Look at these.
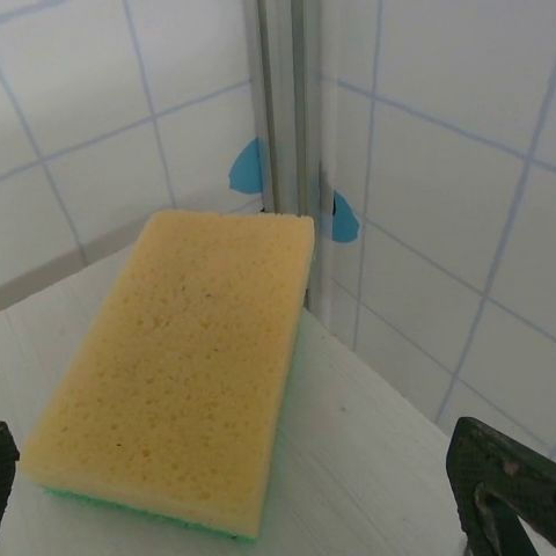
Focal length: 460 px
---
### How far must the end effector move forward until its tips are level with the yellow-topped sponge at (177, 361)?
~4.5 centimeters

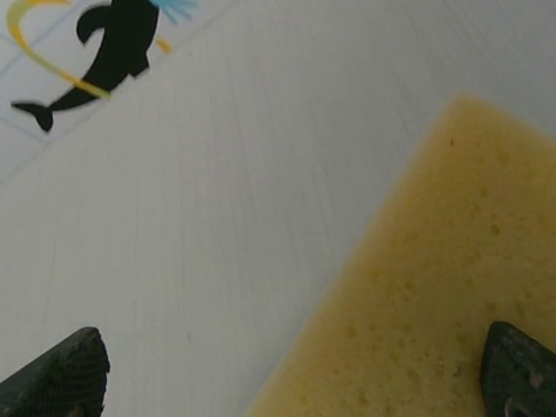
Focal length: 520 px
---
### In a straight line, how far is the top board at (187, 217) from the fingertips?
~10.7 centimeters

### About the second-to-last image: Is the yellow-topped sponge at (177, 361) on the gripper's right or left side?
left

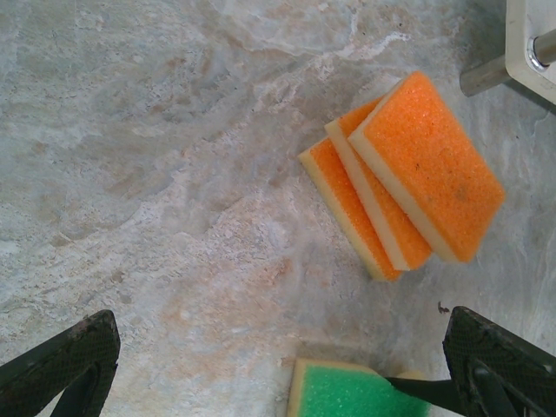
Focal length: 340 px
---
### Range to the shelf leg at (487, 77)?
~31.8 centimeters

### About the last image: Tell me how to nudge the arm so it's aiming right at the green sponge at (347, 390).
right: 4.6 centimeters, down: 13.8 centimeters

